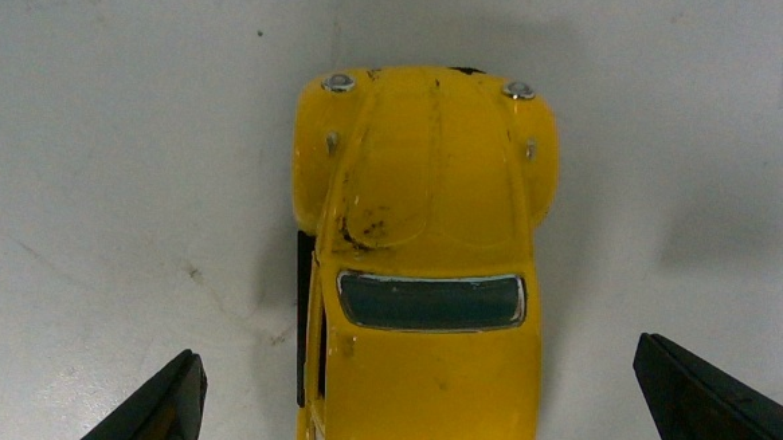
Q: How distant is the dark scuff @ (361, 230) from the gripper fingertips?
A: That's about 3.0 cm.
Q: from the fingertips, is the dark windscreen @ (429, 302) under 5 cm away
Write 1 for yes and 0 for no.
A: 1
